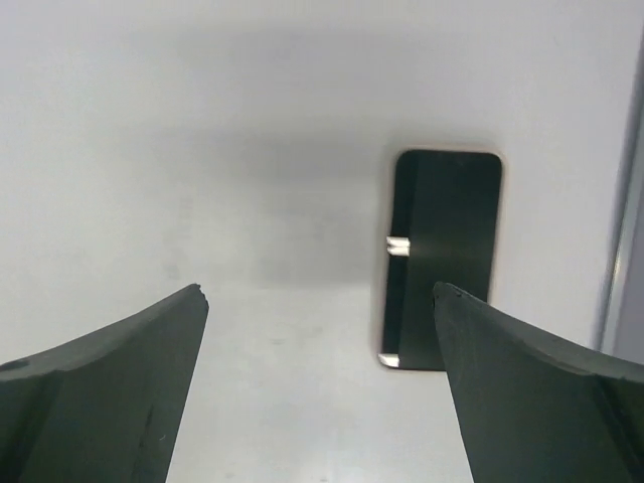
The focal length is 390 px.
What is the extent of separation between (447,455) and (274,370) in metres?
0.15

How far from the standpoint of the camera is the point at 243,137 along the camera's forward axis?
9.81 inches

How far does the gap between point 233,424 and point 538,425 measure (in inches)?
9.95

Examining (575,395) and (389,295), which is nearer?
(575,395)

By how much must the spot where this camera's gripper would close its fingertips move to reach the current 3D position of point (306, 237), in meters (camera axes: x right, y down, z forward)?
(-0.010, -0.024, 0.112)

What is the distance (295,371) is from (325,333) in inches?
1.42

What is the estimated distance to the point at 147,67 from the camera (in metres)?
0.24

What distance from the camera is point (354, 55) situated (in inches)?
9.52

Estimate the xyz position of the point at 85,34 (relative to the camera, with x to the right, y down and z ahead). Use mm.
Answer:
(-145, -129, 236)

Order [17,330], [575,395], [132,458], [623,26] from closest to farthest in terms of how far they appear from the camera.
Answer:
[575,395], [132,458], [623,26], [17,330]

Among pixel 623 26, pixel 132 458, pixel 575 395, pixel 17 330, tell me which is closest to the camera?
pixel 575 395

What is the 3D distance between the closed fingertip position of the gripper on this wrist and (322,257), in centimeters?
11.5

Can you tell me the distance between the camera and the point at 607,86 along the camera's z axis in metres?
0.25

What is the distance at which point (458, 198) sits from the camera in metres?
0.25

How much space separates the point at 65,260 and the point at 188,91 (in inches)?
5.49

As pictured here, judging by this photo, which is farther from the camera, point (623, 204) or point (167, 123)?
point (623, 204)

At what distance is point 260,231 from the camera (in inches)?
10.26

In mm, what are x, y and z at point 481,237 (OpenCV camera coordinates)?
(103, -6, 254)

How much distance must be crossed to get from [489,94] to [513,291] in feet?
0.43

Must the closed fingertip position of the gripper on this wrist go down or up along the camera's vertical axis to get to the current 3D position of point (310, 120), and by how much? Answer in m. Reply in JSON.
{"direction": "up", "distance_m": 0.098}

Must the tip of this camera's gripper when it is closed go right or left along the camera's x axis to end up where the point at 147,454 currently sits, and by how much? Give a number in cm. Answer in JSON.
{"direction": "left", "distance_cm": 4.4}

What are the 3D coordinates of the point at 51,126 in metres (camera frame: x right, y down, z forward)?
(-0.172, -0.076, 0.246)

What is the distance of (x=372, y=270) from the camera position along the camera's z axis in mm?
263

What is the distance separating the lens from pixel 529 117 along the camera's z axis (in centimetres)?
25.0

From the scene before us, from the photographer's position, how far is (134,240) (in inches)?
10.23

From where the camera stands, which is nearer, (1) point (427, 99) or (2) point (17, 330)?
(1) point (427, 99)
